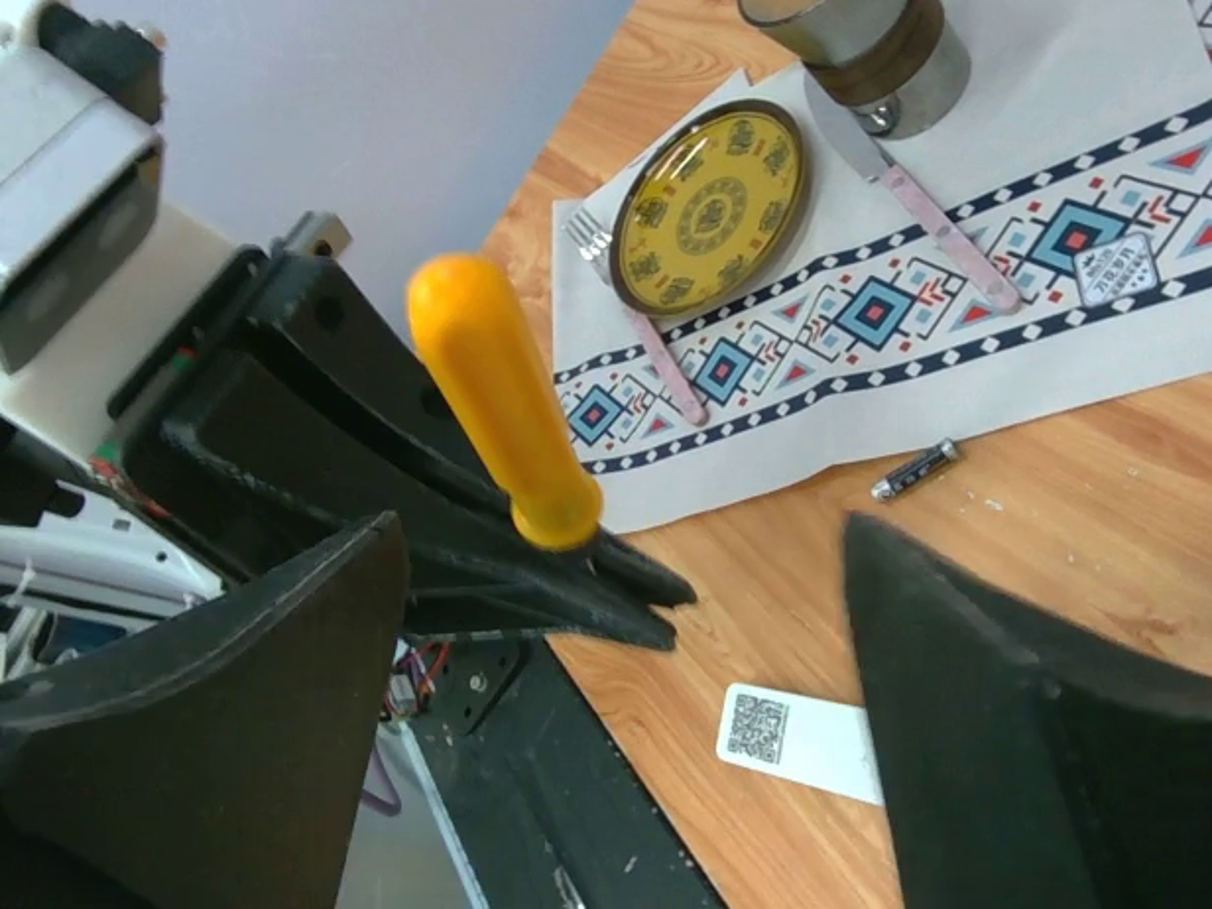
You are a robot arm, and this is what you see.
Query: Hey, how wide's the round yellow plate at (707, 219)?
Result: 0.148 metres
